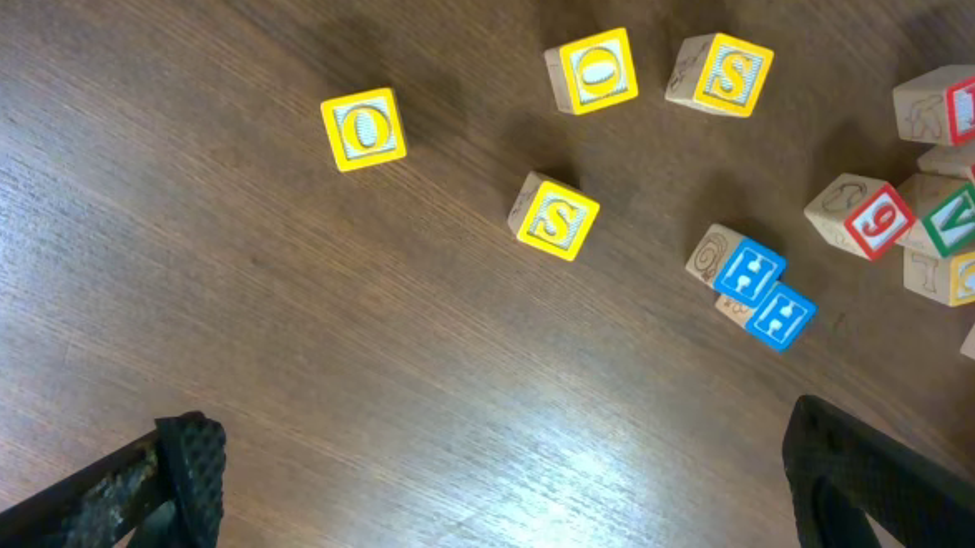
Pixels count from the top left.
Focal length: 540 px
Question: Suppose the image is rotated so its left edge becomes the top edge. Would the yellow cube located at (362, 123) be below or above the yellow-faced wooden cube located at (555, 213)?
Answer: Above.

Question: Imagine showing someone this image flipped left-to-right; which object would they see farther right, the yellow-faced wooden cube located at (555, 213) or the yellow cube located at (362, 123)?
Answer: The yellow cube.

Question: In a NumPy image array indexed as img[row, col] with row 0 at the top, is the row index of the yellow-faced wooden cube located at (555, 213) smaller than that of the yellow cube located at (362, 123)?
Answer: No.

